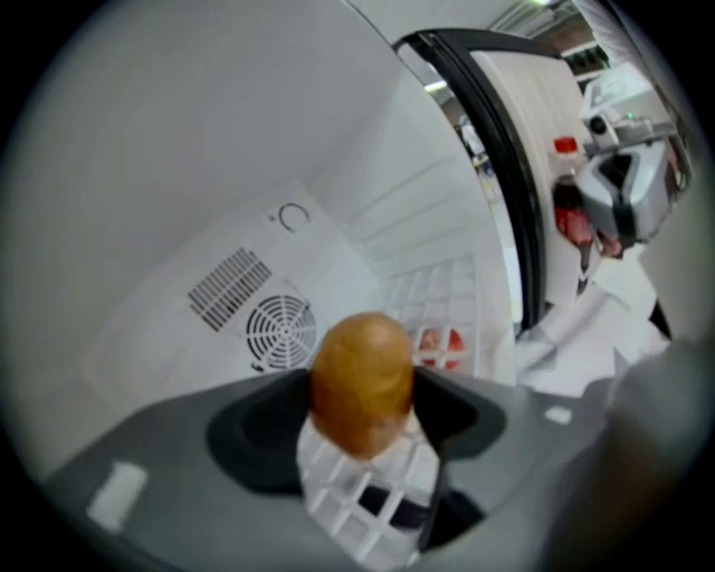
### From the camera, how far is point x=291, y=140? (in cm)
11.8

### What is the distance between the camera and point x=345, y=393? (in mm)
71

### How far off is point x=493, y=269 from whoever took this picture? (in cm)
19.7

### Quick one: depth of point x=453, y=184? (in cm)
15.4

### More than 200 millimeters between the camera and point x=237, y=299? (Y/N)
N

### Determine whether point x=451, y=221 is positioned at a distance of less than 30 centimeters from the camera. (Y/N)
Y

